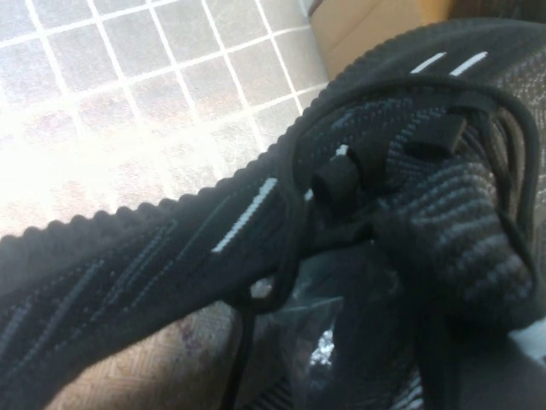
Camera distance of the surface at 502,307?
[A] 49 mm
[B] 88 mm
[C] 283 mm
[D] 158 mm
=> B
I'm trying to tell which is farther from the camera, the surface at 214,20 or the surface at 483,369.
[A] the surface at 214,20
[B] the surface at 483,369
=> A
Given the surface at 485,387 and the surface at 158,200, return the one closer to the camera.
[A] the surface at 485,387
[B] the surface at 158,200
=> A
Could you work out the distance between the surface at 158,200 and the surface at 502,307?
[A] 303 mm
[B] 202 mm
=> A
Camera distance of the surface at 79,81?
[A] 730 mm
[B] 360 mm
[C] 88 mm
[D] 178 mm
=> B
Need depth of the surface at 21,188 from the camera.
[A] 153 mm
[B] 228 mm
[C] 341 mm
[D] 102 mm
=> C
Find the distance between the surface at 214,20 and the surface at 485,387.
[A] 369 mm
[B] 673 mm
[C] 1227 mm
=> A
